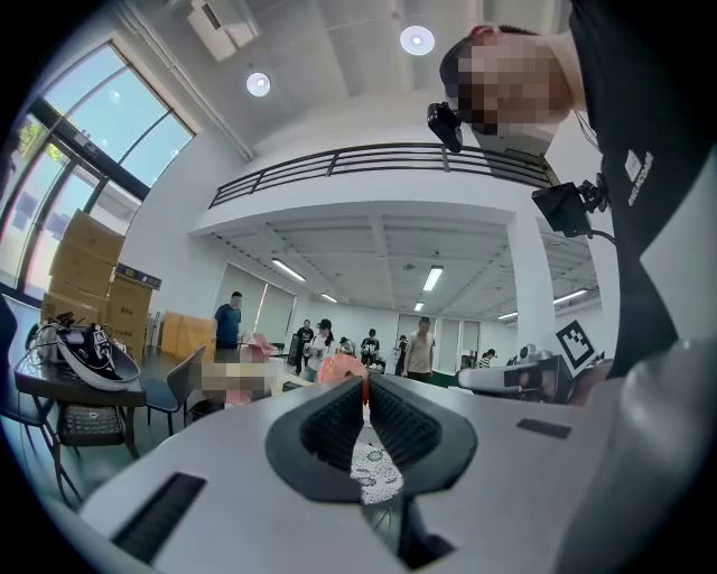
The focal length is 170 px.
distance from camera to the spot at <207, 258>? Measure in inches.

Somewhere near 119.1 inches.

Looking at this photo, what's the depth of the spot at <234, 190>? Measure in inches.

About 106.4 inches from the camera.

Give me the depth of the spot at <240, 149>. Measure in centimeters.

Looks like 286.3 centimeters.

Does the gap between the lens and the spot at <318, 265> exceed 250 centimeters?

yep

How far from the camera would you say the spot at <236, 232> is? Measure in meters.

The depth is 2.900 meters.

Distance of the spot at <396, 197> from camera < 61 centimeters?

nope

